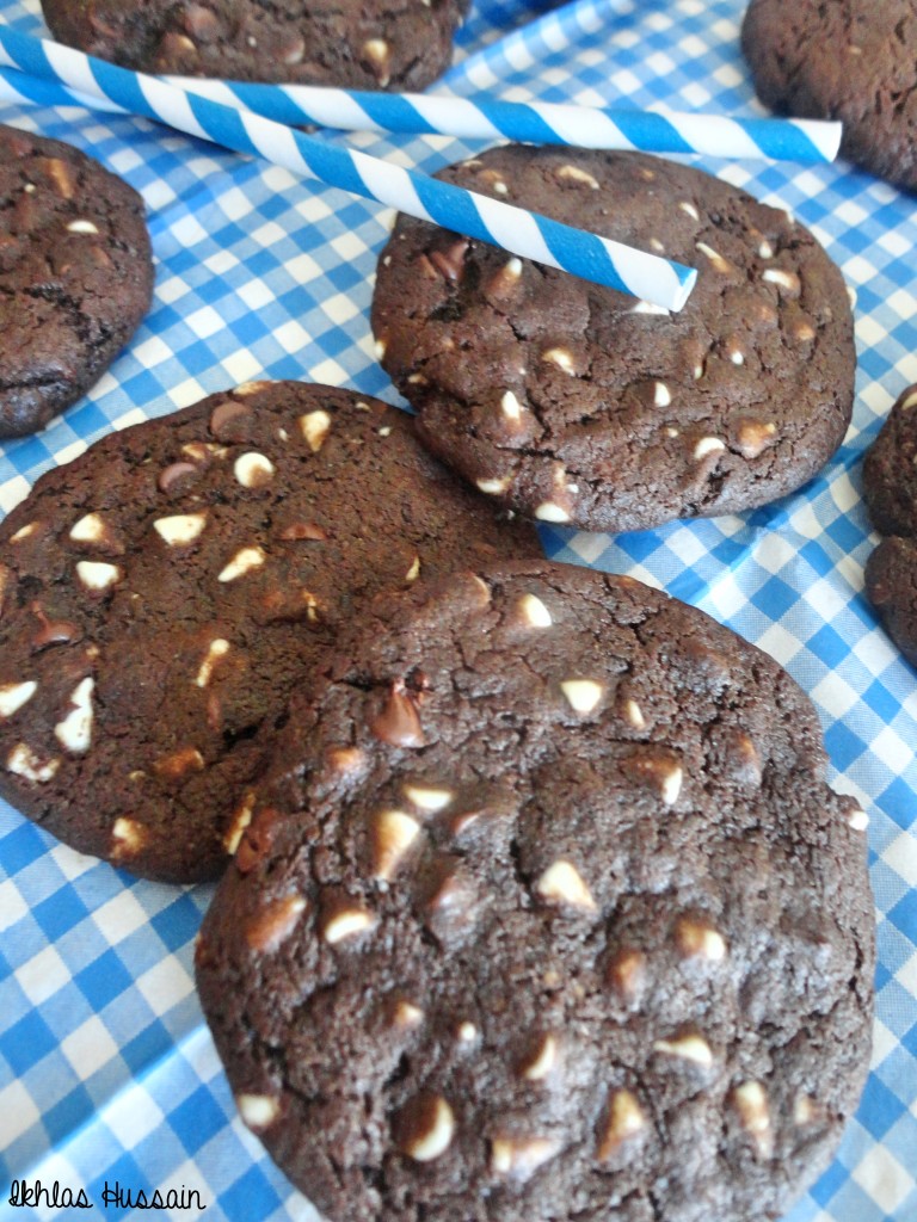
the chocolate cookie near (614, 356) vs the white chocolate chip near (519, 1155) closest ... The white chocolate chip
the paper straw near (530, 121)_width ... 0.6 cm
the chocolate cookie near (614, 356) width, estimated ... 7.5 cm
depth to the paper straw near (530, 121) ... 23.5 cm
